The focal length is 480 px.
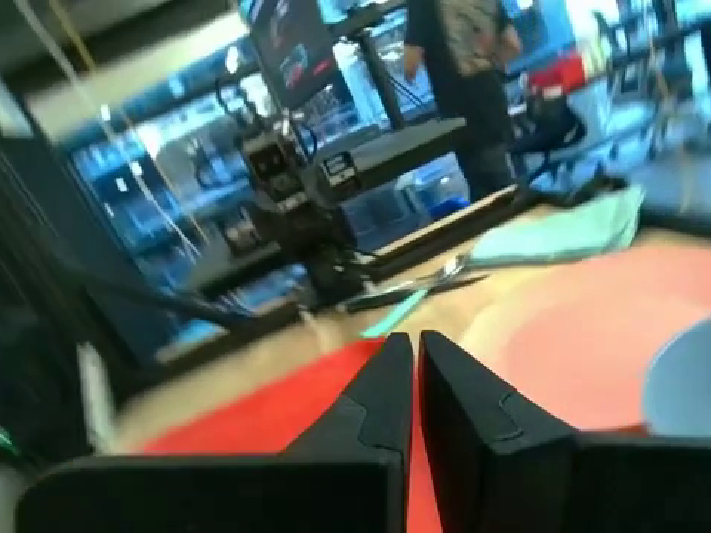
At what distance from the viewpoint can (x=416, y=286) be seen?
67.5cm

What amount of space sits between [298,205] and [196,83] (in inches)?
123.57

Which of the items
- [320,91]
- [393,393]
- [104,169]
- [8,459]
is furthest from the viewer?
[104,169]

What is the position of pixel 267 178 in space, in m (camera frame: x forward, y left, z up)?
(0.596, 0.108, 0.109)

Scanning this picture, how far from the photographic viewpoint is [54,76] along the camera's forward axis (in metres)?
3.05

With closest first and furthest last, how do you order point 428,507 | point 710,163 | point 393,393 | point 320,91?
1. point 393,393
2. point 428,507
3. point 320,91
4. point 710,163

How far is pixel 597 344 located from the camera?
0.40 metres

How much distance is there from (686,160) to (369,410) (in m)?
3.86

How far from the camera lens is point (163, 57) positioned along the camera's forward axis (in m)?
3.20

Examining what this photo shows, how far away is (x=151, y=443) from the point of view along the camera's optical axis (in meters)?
0.59

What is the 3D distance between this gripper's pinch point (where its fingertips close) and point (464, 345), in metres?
0.40

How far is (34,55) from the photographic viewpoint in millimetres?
2933

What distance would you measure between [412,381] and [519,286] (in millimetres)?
505

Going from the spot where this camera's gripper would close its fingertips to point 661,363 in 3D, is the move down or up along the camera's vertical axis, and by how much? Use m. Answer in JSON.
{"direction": "down", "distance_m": 0.032}

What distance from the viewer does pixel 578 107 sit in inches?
135.19

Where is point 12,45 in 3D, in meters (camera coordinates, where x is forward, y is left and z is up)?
(2.839, 2.013, 1.300)

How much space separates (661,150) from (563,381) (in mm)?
3773

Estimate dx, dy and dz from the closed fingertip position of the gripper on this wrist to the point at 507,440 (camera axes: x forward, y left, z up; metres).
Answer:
(-0.050, -0.006, -0.002)

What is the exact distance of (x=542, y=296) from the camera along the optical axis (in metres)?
0.51

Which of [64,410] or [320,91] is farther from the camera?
[320,91]

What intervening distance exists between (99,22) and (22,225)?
3022mm

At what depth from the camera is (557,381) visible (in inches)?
14.83

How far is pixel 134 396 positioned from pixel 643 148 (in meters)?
3.81

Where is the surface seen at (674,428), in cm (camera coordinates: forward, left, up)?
(22.4, -15.4, -7.8)

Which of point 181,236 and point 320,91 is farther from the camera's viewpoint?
point 181,236

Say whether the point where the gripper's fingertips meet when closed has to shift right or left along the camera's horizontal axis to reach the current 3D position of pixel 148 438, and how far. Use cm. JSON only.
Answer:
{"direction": "left", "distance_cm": 27.7}

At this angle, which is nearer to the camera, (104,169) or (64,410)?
(64,410)
